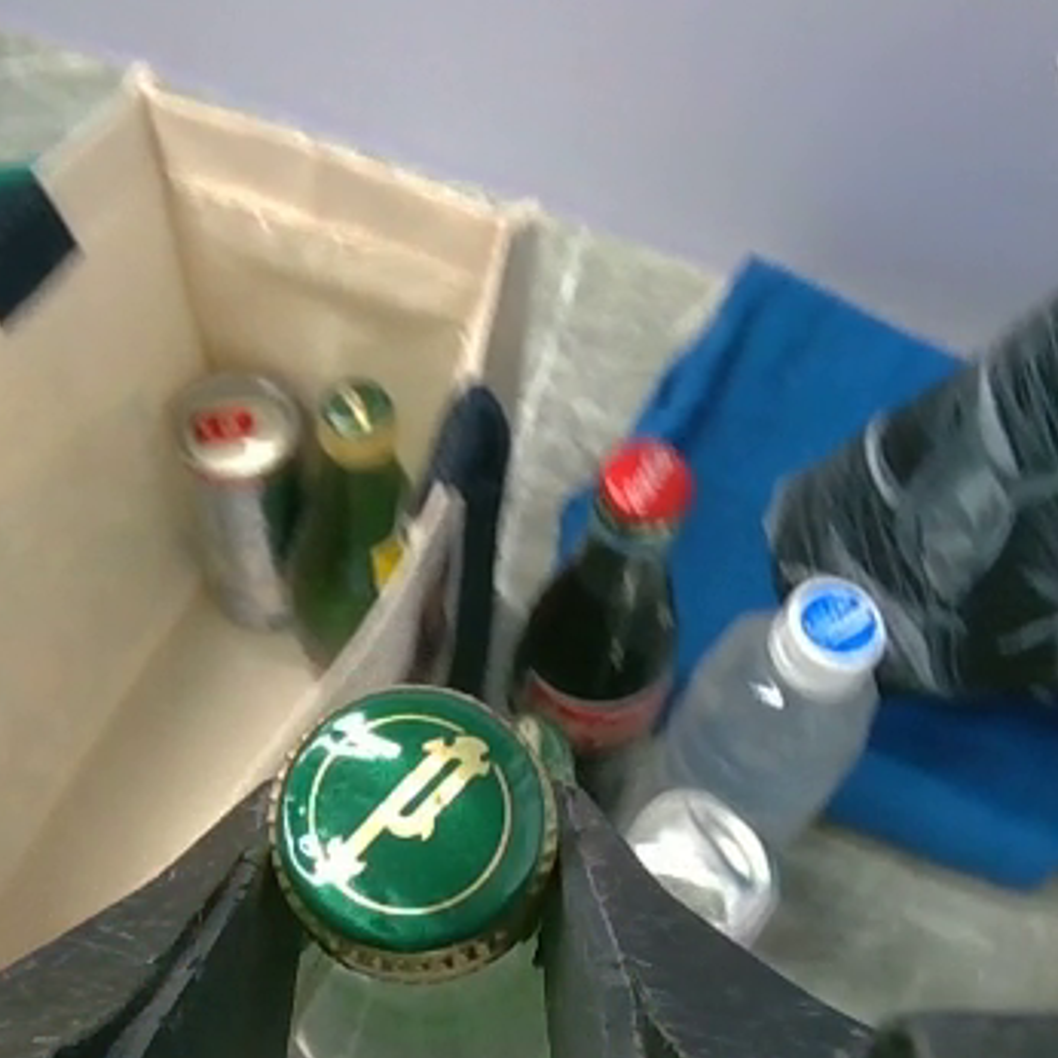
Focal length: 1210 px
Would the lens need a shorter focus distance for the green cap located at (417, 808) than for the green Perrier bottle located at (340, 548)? yes
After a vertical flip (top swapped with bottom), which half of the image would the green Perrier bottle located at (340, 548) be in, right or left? left
